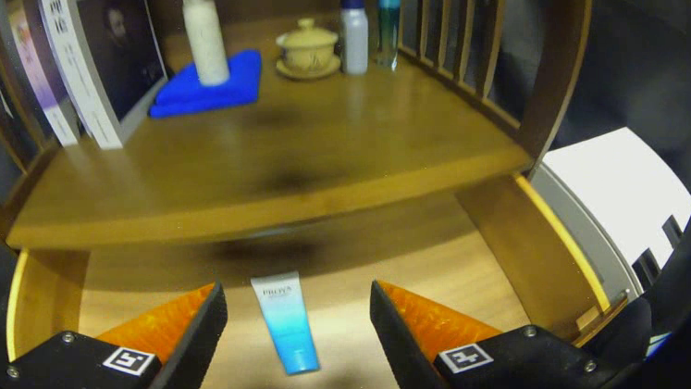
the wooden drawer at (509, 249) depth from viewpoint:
288 mm.
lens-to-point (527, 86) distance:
863 mm.
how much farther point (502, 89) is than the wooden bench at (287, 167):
695 mm.
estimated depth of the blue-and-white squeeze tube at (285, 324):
244 mm.
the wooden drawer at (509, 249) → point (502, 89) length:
910 mm.
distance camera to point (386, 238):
333 mm.
